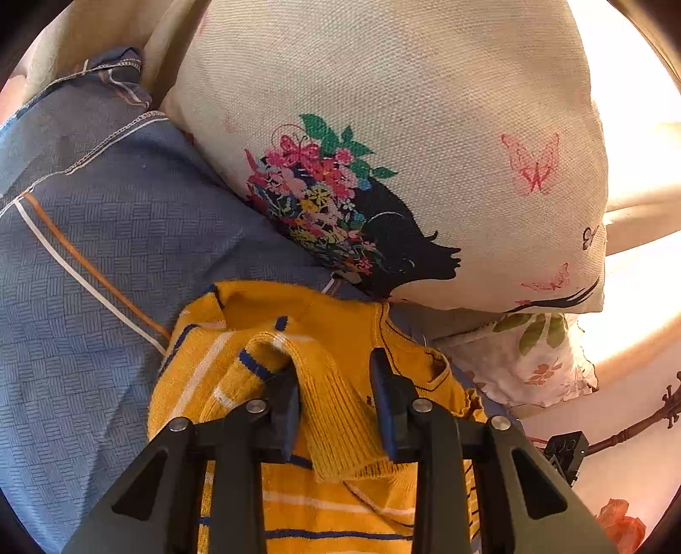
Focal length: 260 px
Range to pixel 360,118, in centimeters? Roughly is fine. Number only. 9
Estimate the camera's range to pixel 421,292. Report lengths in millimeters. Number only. 205
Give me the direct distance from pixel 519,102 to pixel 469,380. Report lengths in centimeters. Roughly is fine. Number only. 44
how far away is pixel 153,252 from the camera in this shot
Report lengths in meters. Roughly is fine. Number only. 0.12
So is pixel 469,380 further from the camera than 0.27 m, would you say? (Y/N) Y.
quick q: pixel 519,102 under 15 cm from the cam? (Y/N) Y.
